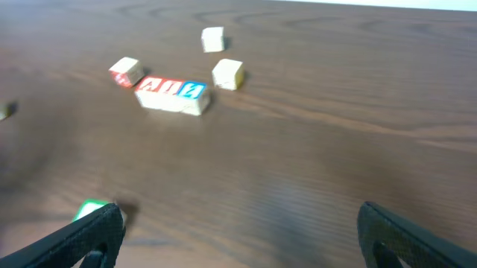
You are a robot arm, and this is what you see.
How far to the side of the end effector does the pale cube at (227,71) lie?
left by 0.014 meters
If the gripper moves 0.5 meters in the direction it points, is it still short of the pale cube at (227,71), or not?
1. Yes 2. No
2
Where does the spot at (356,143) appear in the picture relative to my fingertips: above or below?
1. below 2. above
2
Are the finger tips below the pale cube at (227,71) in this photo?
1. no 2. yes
2
